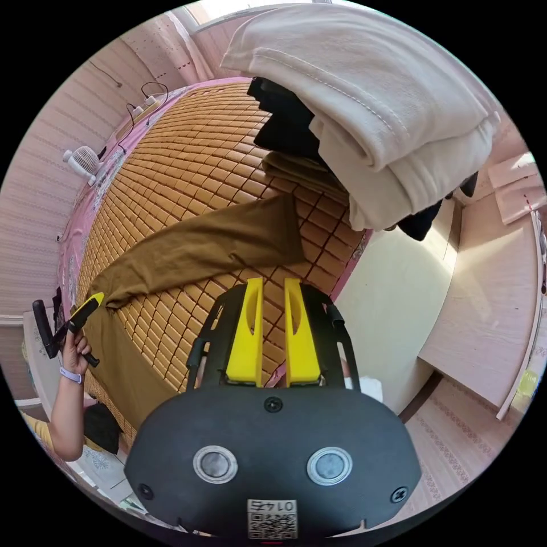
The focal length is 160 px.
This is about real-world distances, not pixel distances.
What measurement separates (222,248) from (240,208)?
0.07 metres

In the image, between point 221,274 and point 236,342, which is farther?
point 221,274

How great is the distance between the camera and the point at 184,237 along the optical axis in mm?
242

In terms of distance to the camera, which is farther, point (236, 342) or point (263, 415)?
point (236, 342)

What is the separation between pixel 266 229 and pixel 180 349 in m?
0.25

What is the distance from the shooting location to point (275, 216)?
0.720 feet

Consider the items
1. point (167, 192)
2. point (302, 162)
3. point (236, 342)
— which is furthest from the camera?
point (167, 192)

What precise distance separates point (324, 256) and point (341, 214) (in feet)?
0.22

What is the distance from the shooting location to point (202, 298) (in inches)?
9.27

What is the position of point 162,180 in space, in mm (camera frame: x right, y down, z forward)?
(-254, -224, 269)

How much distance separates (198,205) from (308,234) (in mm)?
194

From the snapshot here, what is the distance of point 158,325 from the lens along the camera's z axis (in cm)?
25.3

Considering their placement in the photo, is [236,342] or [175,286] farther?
[175,286]

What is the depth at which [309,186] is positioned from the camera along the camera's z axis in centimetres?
21.0

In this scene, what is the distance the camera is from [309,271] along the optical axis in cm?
21.2

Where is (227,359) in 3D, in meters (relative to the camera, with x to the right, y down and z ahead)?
(-0.020, 0.034, 0.062)

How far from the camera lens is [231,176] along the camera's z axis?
235 mm

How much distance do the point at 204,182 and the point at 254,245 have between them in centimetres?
16.5

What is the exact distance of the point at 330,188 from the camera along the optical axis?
0.19 metres

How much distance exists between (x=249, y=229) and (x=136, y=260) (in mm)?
269

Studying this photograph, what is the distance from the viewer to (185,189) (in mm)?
251

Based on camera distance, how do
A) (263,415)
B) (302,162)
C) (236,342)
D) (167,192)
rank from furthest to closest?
1. (167,192)
2. (302,162)
3. (236,342)
4. (263,415)

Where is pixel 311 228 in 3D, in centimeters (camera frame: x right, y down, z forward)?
(5.2, -7.1, 21.3)
